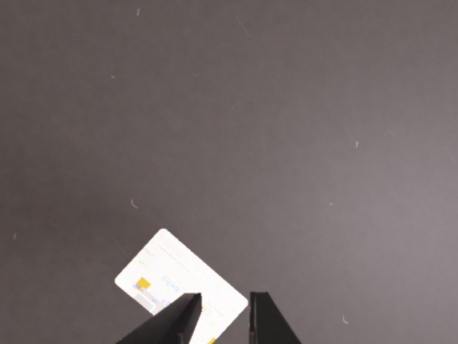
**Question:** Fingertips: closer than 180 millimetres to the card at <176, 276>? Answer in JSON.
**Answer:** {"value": true}

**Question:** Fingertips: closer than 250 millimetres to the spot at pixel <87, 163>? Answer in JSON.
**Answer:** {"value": true}

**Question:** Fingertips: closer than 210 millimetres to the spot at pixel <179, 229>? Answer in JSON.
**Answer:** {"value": true}

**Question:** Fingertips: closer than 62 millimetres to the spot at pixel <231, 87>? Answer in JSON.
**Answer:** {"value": false}

